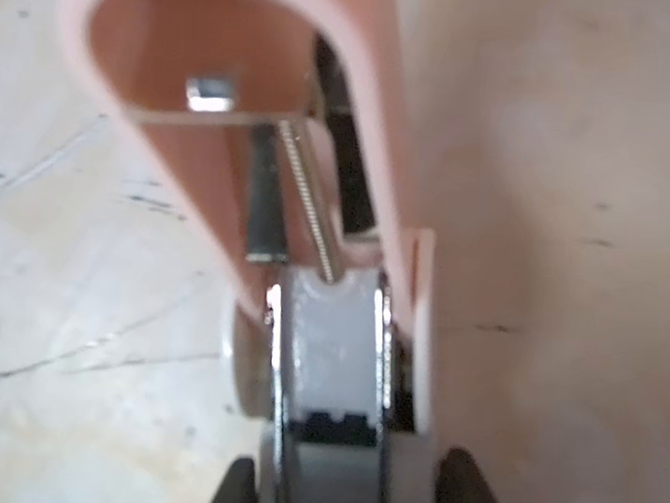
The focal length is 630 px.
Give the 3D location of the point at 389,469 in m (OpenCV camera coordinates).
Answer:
(0.007, 0.026, 0.088)

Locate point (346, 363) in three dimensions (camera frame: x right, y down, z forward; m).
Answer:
(0.002, 0.013, 0.085)

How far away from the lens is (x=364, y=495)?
0.089 meters

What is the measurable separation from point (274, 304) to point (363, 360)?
0.013 meters

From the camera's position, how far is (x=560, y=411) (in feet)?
0.332

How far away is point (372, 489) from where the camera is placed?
0.088m

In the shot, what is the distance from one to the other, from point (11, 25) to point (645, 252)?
119 millimetres

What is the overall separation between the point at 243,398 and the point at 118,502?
0.040 metres

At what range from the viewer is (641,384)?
9.8cm

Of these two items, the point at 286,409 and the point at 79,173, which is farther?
the point at 79,173

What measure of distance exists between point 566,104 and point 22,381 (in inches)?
4.19

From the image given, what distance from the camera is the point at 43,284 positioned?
0.119 metres

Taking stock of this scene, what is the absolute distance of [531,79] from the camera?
0.320 feet

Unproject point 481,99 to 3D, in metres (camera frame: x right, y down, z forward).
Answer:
(0.024, -0.023, 0.100)

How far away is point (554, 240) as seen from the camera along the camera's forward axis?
0.099 m

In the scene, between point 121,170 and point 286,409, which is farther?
point 121,170

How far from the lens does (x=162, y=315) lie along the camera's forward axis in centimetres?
11.4

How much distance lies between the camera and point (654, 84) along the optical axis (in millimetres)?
94

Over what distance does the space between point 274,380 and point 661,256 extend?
0.196 ft

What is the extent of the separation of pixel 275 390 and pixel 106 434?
0.046m
